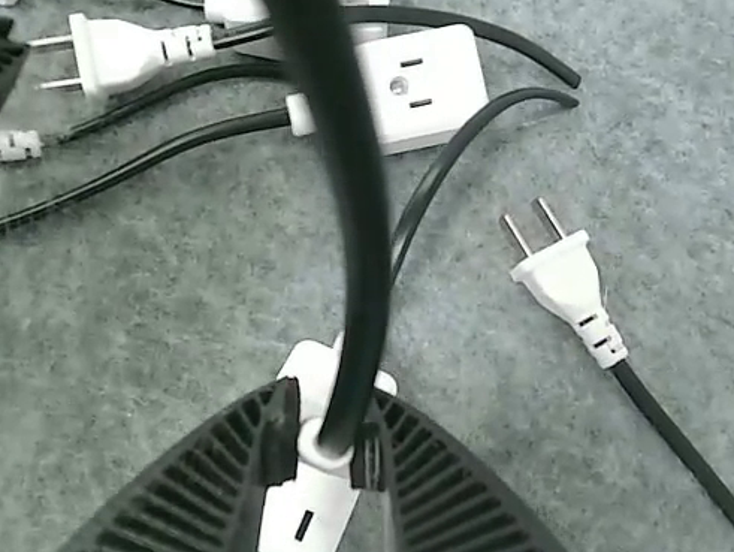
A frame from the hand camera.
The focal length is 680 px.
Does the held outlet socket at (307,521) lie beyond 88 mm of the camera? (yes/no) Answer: Yes.
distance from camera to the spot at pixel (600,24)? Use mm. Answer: Approx. 244 mm.
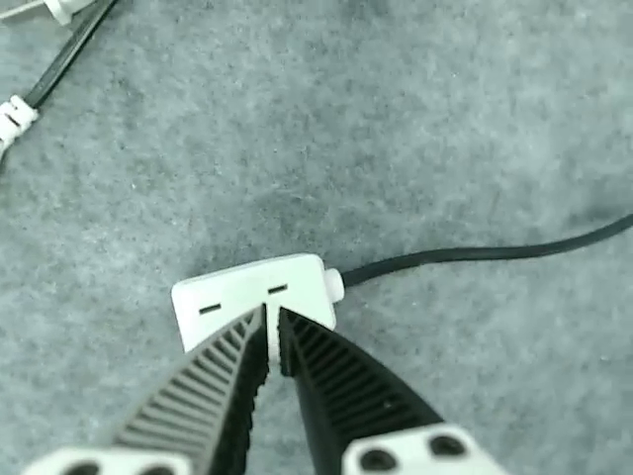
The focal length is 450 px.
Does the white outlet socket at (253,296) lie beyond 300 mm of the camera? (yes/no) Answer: No.
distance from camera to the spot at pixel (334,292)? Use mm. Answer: Approx. 144 mm.
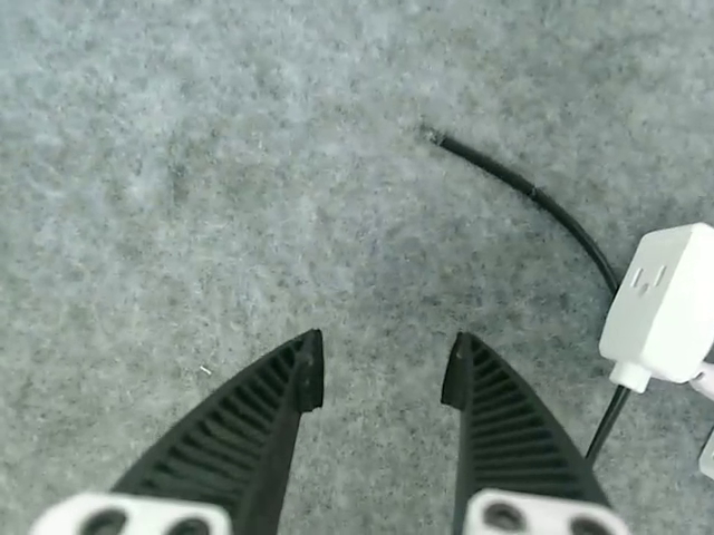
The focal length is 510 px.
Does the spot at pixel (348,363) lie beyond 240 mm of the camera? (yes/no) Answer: No.
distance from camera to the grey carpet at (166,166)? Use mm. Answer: Approx. 176 mm.
